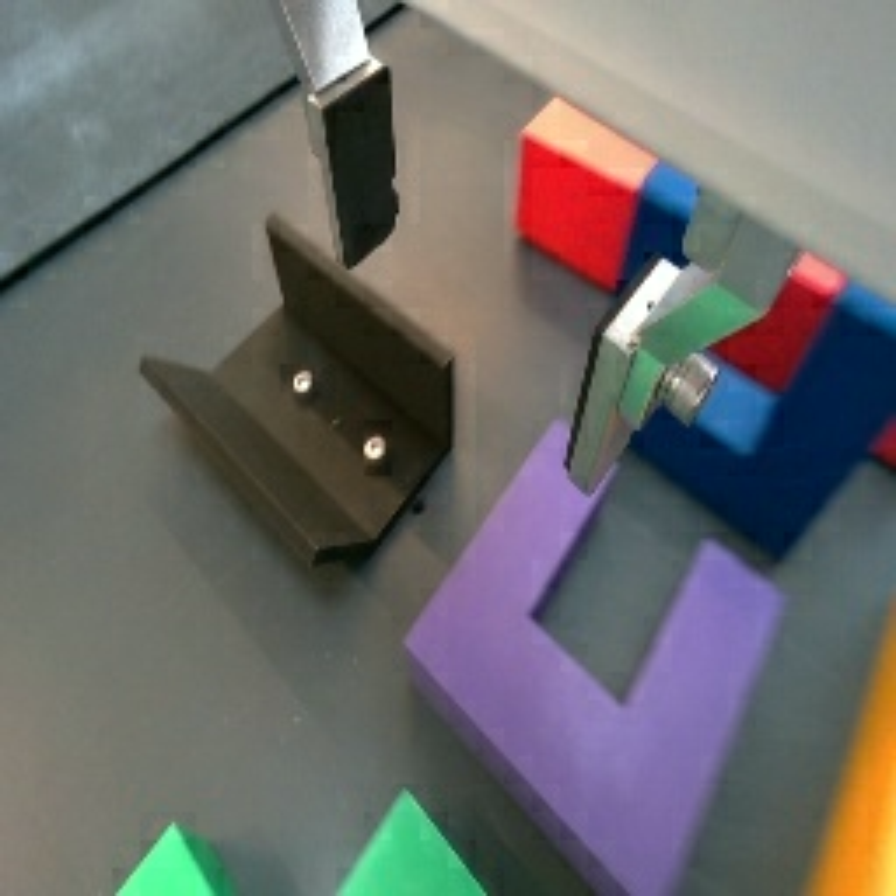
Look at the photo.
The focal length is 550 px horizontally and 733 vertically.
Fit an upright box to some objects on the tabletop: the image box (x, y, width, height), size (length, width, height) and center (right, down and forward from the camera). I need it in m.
- black metal bracket: [140, 217, 312, 347], [0.118, 0.086, 0.049], [-0.070, -0.016, 0.253] m

